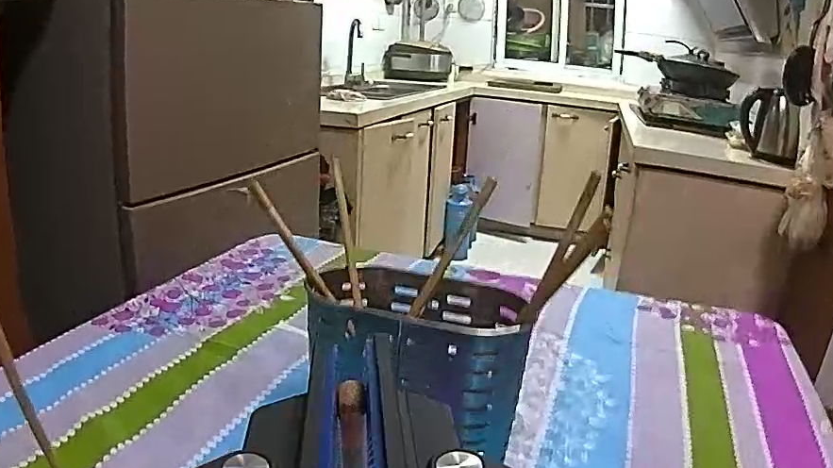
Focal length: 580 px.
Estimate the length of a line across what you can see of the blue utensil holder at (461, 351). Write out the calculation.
True size: about 14.1 cm
Edge pixels: (309, 330), (521, 378)
Size in the image = sqrt((521 - 309)^2 + (378 - 330)^2) = 217 px
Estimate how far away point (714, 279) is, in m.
1.36
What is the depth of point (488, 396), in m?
0.34
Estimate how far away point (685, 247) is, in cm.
137.7
